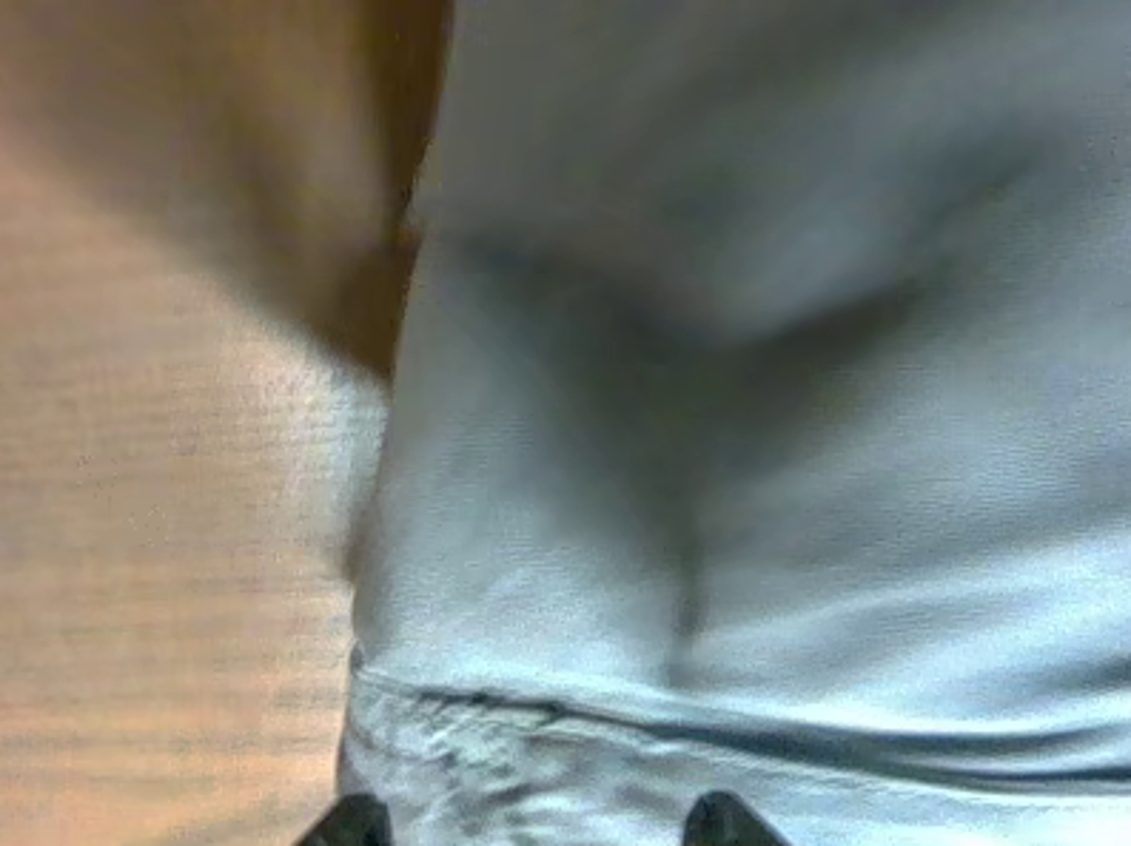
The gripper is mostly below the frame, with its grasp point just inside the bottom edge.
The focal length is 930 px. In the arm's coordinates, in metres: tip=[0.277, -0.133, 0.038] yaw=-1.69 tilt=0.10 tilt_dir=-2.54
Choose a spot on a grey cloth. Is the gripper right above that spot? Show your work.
Grey cloth: pixel (910, 517)
Where the gripper would land: (514, 589)
Error right in the picture ≈ 0.054 m
Error up in the picture ≈ 0.013 m
Picture right, in the arm's axes = (cos(yaw), sin(yaw)) = (cos(-1.69), sin(-1.69)) = (-0.119, -0.993)
Picture up, in the arm's axes = (-sin(yaw), cos(yaw)) = (0.993, -0.119)
Move = error right × picture right + error up × picture up = 0.054 × (-0.119, -0.993) + 0.013 × (0.993, -0.119) = (0.006, -0.055) m
Goal = tip + move = (0.277, -0.133) + (0.006, -0.055) = (0.283, -0.188) m
Length of the move = √(0.006² + (-0.055)²) = 0.055 m
Lined up (within 0.02 m)? 0.055 ≥ 0.02, so no
